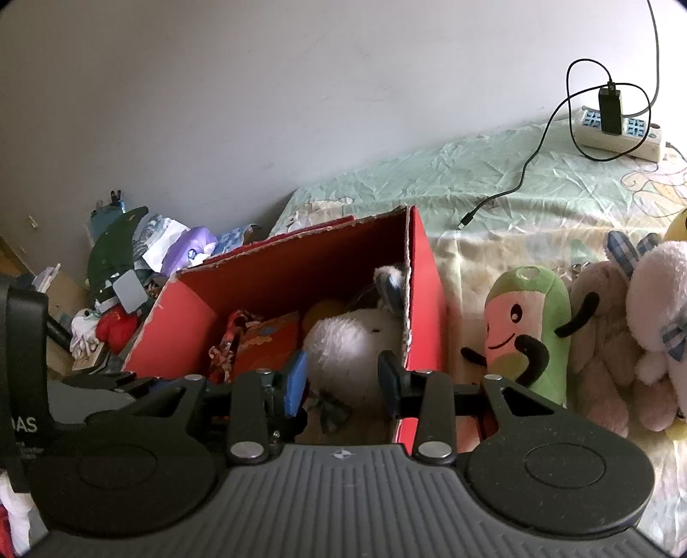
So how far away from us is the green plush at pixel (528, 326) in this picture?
7.4 inches

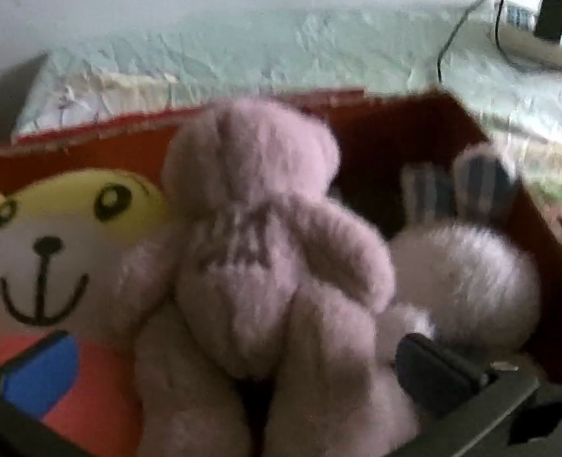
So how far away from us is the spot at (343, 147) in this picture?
10.6 inches

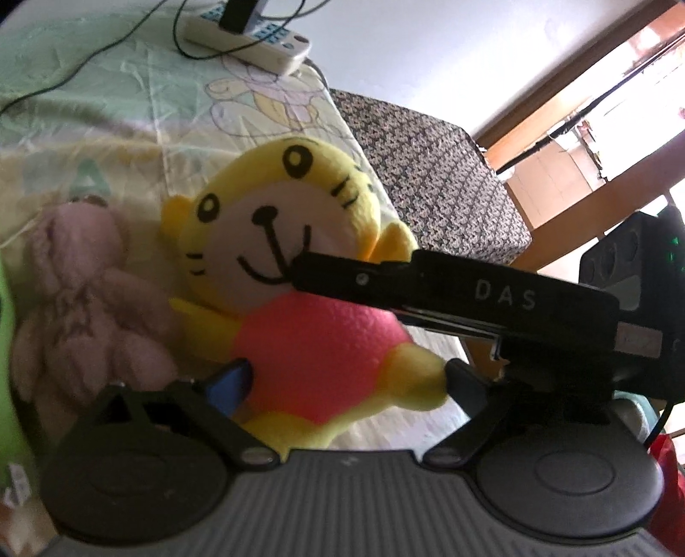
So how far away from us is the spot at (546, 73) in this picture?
29.9 inches

